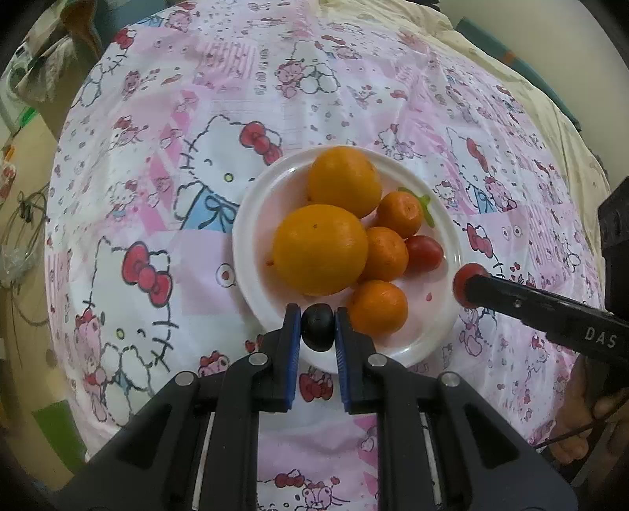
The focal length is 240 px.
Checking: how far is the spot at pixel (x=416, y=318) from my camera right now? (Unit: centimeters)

18.3 centimeters

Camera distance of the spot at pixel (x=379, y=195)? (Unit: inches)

7.3 inches

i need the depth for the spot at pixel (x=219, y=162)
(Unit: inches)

7.6 inches

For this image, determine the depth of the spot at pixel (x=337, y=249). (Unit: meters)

0.146 meters

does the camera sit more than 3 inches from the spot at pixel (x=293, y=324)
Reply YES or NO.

YES

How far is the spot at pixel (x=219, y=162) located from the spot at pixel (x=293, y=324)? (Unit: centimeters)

16.4 centimeters

